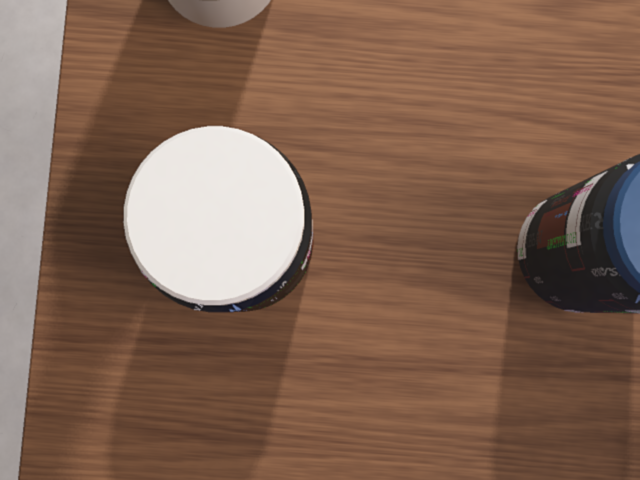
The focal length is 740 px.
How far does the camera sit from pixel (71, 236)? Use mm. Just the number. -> 448
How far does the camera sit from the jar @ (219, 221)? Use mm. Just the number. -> 319
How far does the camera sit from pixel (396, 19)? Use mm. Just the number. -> 460
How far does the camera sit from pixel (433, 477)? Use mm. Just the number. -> 435
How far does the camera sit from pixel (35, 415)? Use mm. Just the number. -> 438
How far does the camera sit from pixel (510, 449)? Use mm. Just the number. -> 436
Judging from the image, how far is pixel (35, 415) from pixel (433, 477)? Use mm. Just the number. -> 239
